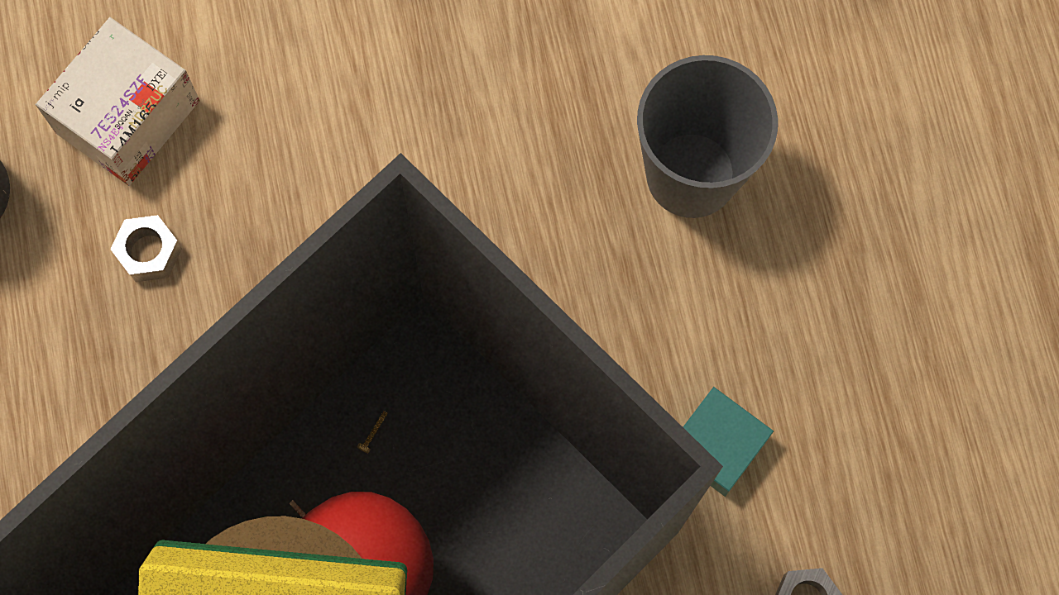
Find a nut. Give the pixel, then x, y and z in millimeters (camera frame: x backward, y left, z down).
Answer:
(137,232), at (-1018, 221, -37)

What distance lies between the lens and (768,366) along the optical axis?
101.3 centimetres

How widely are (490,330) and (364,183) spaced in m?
0.157

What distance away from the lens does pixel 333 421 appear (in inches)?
39.34

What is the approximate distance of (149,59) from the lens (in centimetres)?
100.5

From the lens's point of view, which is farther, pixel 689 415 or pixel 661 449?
pixel 689 415

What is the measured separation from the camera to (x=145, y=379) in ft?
3.306

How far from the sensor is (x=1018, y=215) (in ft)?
3.402

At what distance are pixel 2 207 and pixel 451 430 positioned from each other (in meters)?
0.284

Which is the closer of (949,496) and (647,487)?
(647,487)

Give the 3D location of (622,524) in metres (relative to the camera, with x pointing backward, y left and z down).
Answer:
(-0.986, -0.051, 0.124)

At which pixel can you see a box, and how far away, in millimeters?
(118, 101), 998 millimeters

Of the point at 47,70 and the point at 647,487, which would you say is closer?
the point at 647,487

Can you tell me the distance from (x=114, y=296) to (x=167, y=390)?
0.250 m

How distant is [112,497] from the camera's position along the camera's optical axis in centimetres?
84.3

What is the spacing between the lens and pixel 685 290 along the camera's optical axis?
3.358 ft

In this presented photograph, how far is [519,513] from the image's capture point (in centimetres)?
98.7

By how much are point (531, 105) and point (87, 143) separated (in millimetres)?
252

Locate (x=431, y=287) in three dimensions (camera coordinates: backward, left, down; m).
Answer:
(-0.972, 0.053, -0.005)
